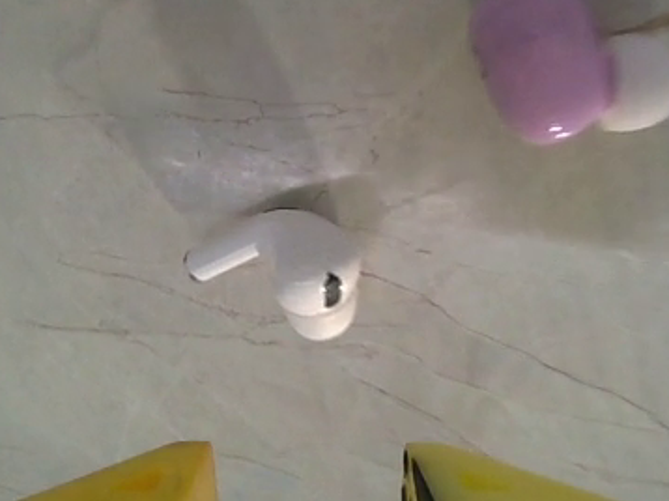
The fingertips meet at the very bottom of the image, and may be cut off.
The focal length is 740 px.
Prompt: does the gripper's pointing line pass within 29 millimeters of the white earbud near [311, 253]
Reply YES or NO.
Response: YES

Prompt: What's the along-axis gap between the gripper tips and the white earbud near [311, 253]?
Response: around 36 millimeters

